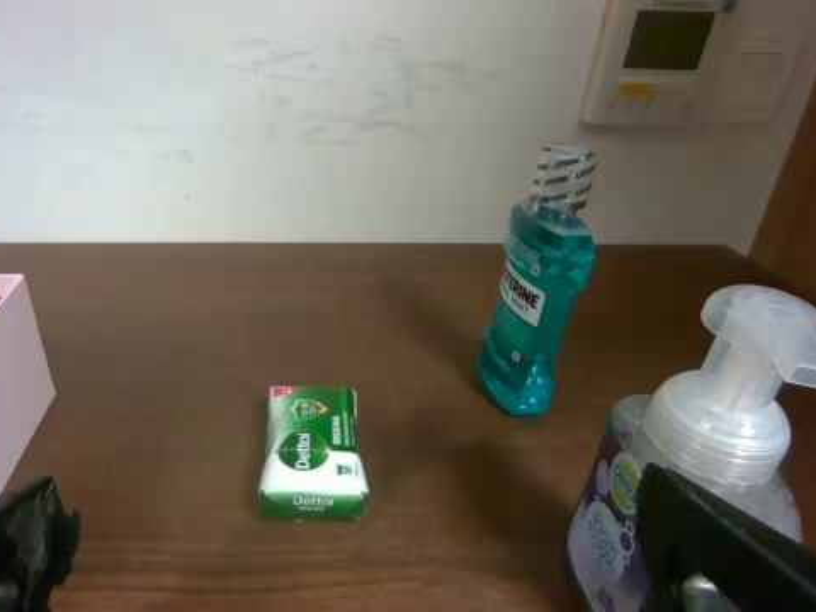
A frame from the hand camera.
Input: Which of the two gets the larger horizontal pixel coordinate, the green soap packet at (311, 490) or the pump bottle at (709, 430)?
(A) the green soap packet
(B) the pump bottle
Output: (B) the pump bottle
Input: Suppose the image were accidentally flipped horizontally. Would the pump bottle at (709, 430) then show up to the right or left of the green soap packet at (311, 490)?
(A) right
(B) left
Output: (B) left
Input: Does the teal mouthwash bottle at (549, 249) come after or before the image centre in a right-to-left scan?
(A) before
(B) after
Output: (A) before
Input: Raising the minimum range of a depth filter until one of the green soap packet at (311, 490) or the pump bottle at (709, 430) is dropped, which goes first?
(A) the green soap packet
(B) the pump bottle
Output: (B) the pump bottle
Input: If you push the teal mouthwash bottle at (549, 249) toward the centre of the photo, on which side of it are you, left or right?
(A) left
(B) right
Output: (B) right
